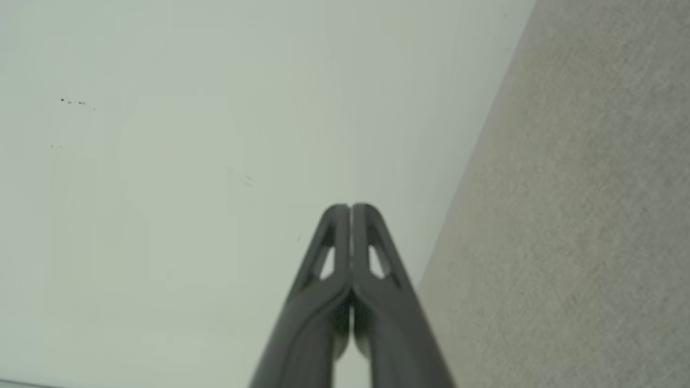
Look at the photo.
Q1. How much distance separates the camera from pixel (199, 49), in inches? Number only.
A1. 23.4

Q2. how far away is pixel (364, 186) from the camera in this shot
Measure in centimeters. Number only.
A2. 71.4

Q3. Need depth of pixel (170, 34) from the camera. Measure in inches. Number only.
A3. 22.9

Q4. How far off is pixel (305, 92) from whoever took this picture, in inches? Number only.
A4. 24.8

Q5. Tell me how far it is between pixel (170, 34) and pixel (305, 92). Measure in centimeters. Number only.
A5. 18.2

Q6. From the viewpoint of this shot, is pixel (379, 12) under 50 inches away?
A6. Yes.

